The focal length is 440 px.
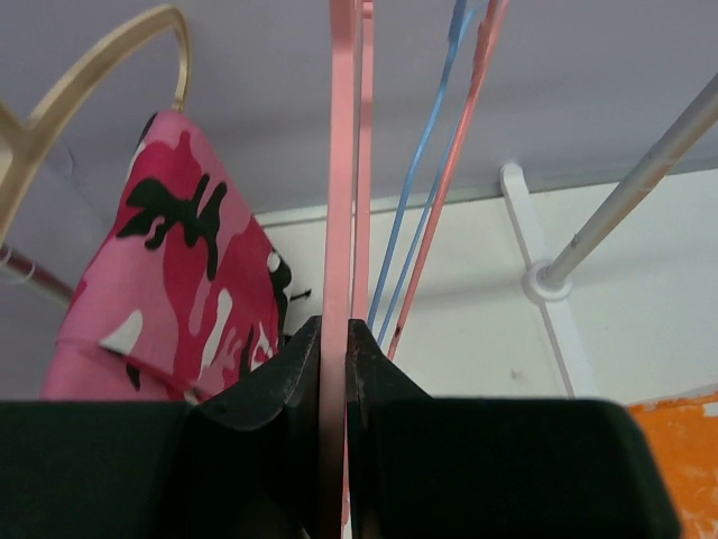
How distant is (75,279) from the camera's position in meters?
0.518

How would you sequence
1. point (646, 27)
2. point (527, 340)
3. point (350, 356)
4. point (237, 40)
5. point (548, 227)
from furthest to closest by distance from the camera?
1. point (548, 227)
2. point (527, 340)
3. point (646, 27)
4. point (237, 40)
5. point (350, 356)

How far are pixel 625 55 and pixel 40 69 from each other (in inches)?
23.16

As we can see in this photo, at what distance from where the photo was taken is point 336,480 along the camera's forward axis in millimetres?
100

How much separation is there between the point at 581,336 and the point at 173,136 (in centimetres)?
52.5

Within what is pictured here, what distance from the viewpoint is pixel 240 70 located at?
1.413 ft

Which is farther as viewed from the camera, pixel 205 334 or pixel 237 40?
pixel 237 40

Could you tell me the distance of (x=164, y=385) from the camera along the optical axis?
1.063 ft

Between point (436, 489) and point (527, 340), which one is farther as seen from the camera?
point (527, 340)

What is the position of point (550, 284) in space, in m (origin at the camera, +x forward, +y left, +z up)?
(0.555, -0.249, -0.010)

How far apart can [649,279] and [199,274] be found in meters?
0.579

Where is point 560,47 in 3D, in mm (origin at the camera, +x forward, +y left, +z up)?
(457, -217, 241)

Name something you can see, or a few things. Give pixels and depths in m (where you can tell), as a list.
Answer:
- trousers (168, 247): 0.328 m
- beige hanger (101, 67)
- pink camouflage garment (180, 281): 0.337 m

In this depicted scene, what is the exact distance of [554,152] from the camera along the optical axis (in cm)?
61.9

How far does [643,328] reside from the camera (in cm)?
56.5

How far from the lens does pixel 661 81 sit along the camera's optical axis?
1.695 ft

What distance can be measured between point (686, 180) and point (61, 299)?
0.822 metres

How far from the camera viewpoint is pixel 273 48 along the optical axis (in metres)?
0.415
